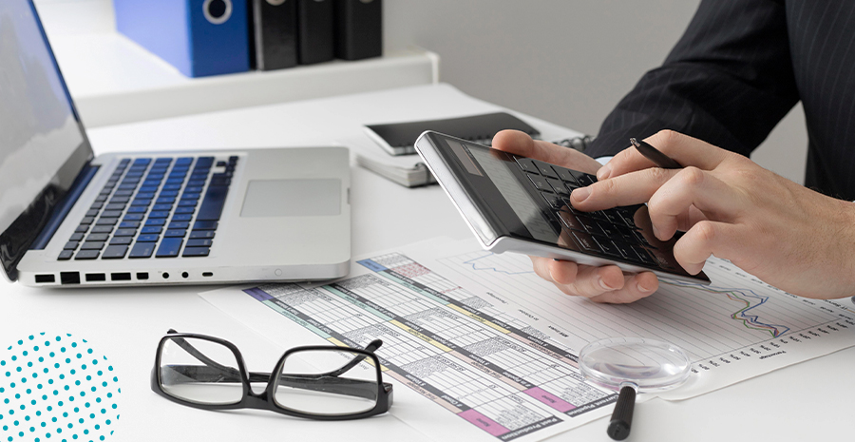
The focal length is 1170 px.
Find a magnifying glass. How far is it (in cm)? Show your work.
Pixel: (632, 373)
Edge pixels: (586, 378), (688, 356)
Apparent size = sqrt((688 - 586)^2 + (378 - 356)^2) = 104 px
True size ≈ 6.1 cm
Distance = focal length * true size / apparent size = 1170 * 6.1 / 104 = 68.6 cm
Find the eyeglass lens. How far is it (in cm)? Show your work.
Pixel: (327, 382)
Edge pixels: (276, 382), (379, 383)
Apparent size = sqrt((379 - 276)^2 + (383 - 382)^2) = 103 px
True size ≈ 5.8 cm
Distance = focal length * true size / apparent size = 1170 * 5.8 / 103 = 65.9 cm
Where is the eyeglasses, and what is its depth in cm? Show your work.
Pixel: (284, 389)
Edge pixels: (153, 370), (390, 389)
Apparent size = sqrt((390 - 153)^2 + (389 - 370)^2) = 238 px
True size ≈ 13.6 cm
Distance = focal length * true size / apparent size = 1170 * 13.6 / 238 = 66.9 cm
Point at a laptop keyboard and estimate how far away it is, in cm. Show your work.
Pixel: (155, 211)
Edge pixels: (58, 257), (231, 179)
Apparent size = sqrt((231 - 58)^2 + (257 - 179)^2) = 190 px
True size ≈ 14.0 cm
Distance = focal length * true size / apparent size = 1170 * 14.0 / 190 = 86.2 cm
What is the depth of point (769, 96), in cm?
107.2
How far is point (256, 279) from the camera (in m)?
0.793
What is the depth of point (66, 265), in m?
0.782
